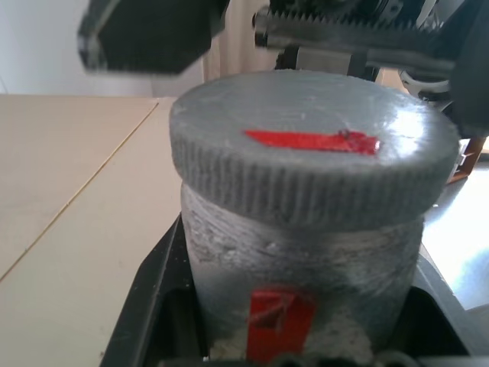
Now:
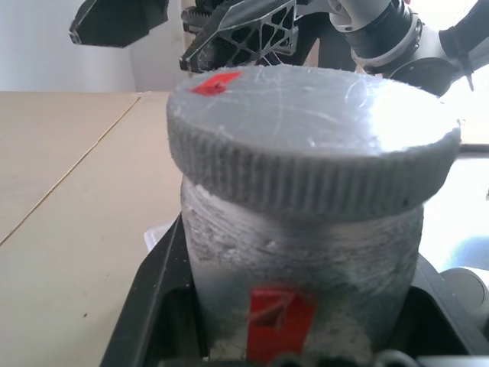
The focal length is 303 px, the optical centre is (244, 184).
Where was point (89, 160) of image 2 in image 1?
[106, 171]
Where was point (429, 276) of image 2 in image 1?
on the gripper
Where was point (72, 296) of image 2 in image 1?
[87, 318]
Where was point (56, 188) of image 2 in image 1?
[73, 199]
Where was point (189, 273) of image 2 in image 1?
on the gripper
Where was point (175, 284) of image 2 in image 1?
on the gripper
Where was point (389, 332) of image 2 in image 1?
on the gripper
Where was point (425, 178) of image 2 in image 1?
on the gripper
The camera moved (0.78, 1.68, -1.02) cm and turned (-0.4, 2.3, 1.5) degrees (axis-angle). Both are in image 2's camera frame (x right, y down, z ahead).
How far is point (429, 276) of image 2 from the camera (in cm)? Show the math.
Same point in image 1: it moves with the camera, so can't triangulate
Depth: about 6.5 cm
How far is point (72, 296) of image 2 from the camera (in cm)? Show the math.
Same point in image 1: (87, 318)
Lens distortion: small
With the camera's turn undone = (87, 318) rotated by (0.4, -2.3, -1.5) degrees = (75, 323)
Disparity in y = 323 - 296 = 27 px
Pixels from centre = 323 - 184 = 139 px
Depth = (focal length * move down - pixels from centre * move ahead) / disparity = (303 * 1.68 - 139 * (-1.02)) / 27 = (509.04 - (-141.78)) / 27 = 650.82 / 27 = 24.1 cm
